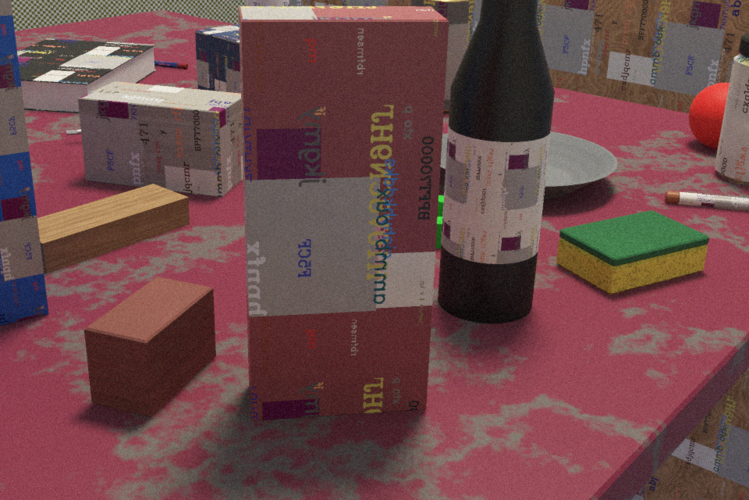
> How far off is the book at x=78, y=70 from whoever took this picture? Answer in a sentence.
It's about 101.7 cm away.
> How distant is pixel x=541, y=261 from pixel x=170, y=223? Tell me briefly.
Estimated: 27.0 cm.
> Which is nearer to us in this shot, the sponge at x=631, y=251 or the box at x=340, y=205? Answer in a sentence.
That's the box.
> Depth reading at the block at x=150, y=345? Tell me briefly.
Around 46.7 cm.
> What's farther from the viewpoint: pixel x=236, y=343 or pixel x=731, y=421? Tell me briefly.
Looks like pixel x=731, y=421.
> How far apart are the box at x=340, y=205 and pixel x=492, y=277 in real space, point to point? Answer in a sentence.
It's about 16.1 cm.
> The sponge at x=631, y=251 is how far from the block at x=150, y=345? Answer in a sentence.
It comes to 32.2 cm.
